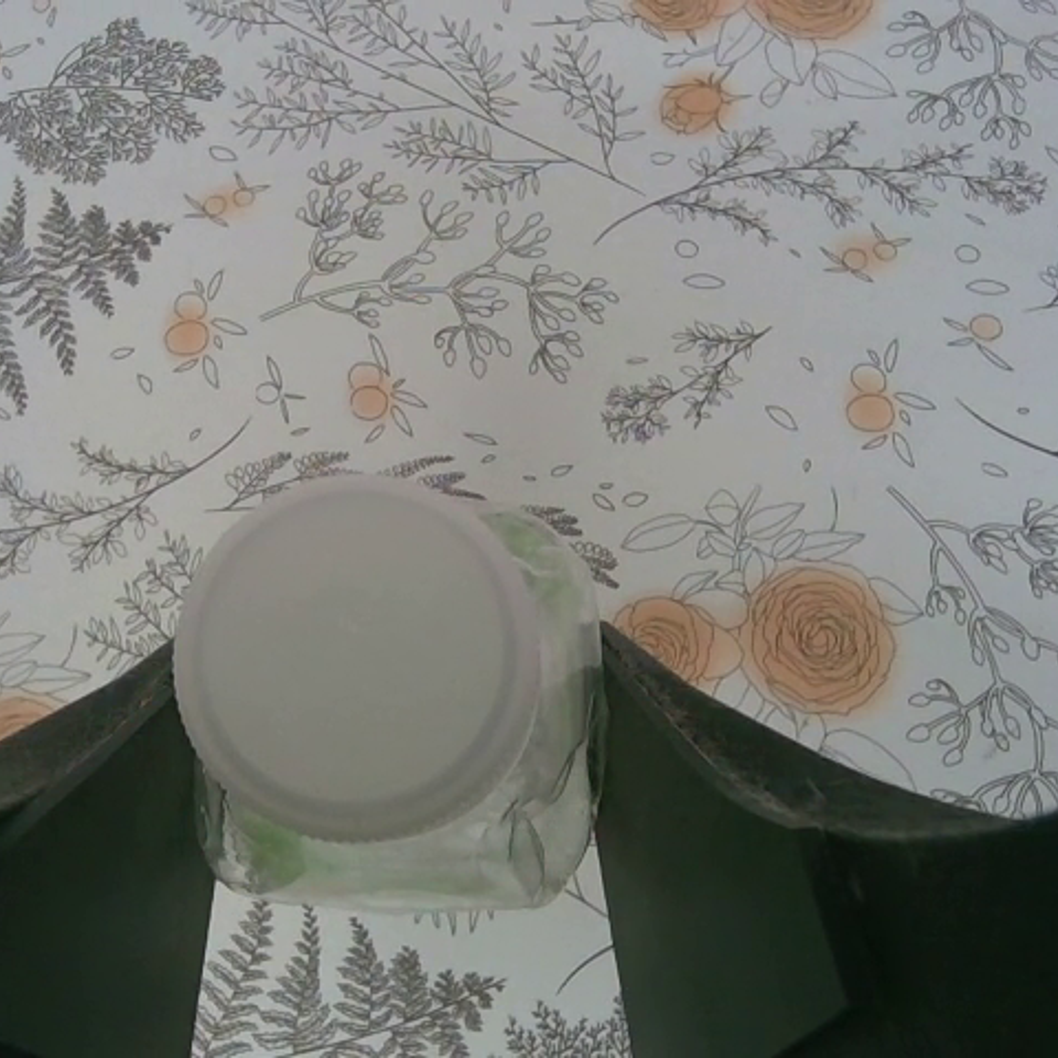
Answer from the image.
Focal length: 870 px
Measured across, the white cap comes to 2 inches.
